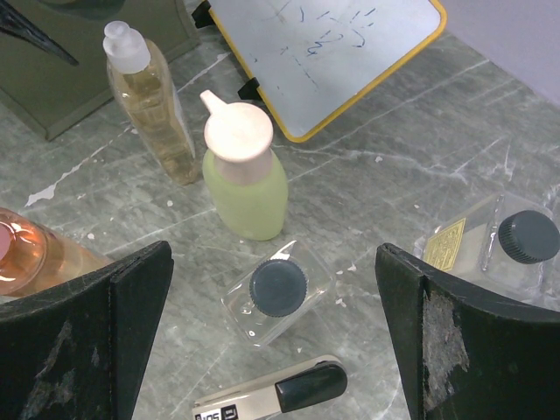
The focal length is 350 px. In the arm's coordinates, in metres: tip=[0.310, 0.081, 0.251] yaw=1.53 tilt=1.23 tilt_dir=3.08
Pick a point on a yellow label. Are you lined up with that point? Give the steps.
Yellow label: pixel (442, 248)
Going straight down, the gripper lands at: (276, 271)
Gap right in the image: about 0.154 m
Gap up in the image: about 0.037 m
Image right, in the arm's axes = (cos(yaw), sin(yaw)) = (cos(1.53), sin(1.53)) = (0.041, 0.999)
Image up, in the arm's axes = (-sin(yaw), cos(yaw)) = (-0.999, 0.041)
Move = gap right * image right + gap up * image up = 0.154 * (0.041, 0.999) + 0.037 * (-0.999, 0.041) = (-0.031, 0.155) m
Target = tip + move = (0.310, 0.081) + (-0.031, 0.155) = (0.279, 0.236) m
Length of the move = sqrt((-0.031)^2 + 0.155^2) = 0.158 m
Lined up (within 0.02 m)? 0.158 >= 0.02, so no
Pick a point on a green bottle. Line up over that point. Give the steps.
Green bottle: pixel (246, 179)
Going straight down, the gripper lands at: (276, 271)
Gap right in the image: about -0.024 m
Gap up in the image: about 0.075 m
Image right, in the arm's axes = (cos(yaw), sin(yaw)) = (cos(1.53), sin(1.53)) = (0.041, 0.999)
Image up, in the arm's axes = (-sin(yaw), cos(yaw)) = (-0.999, 0.041)
Move = gap right * image right + gap up * image up = -0.024 * (0.041, 0.999) + 0.075 * (-0.999, 0.041) = (-0.076, -0.021) m
Target = tip + move = (0.310, 0.081) + (-0.076, -0.021) = (0.234, 0.060) m
Length of the move = sqrt((-0.076)^2 + (-0.021)^2) = 0.079 m
Lined up before moving (within 0.02 m)? 0.079 >= 0.02, so no
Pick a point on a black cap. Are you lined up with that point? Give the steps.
Black cap: pixel (529, 236)
Going straight down, the gripper lands at: (276, 271)
Gap right in the image: about 0.171 m
Gap up in the image: about 0.026 m
Image right, in the arm's axes = (cos(yaw), sin(yaw)) = (cos(1.53), sin(1.53)) = (0.041, 0.999)
Image up, in the arm's axes = (-sin(yaw), cos(yaw)) = (-0.999, 0.041)
Move = gap right * image right + gap up * image up = 0.171 * (0.041, 0.999) + 0.026 * (-0.999, 0.041) = (-0.019, 0.172) m
Target = tip + move = (0.310, 0.081) + (-0.019, 0.172) = (0.291, 0.253) m
Length of the move = sqrt((-0.019)^2 + 0.172^2) = 0.173 m
Lined up (within 0.02 m)? 0.173 >= 0.02, so no
